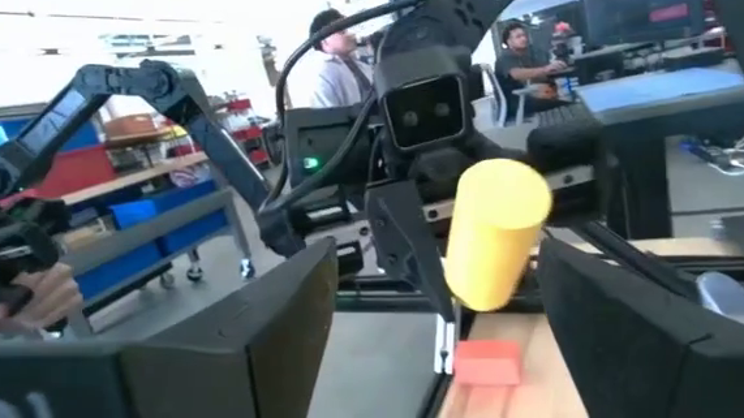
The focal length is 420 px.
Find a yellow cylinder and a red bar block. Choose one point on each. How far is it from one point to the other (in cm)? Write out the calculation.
Yellow cylinder: pixel (503, 194), depth ≈ 12.7 cm
Red bar block: pixel (489, 358), depth ≈ 40.3 cm
Gap across the image ≈ 17.2 cm
Depth gap = 40.3 − 12.7 = 27.6 cm
Distance = √(gap across the image² + depth gap²) = √(17.2² + 27.6²) = 32.5 cm
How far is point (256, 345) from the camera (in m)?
0.060
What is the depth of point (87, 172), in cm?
223.1
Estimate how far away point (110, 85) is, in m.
0.497
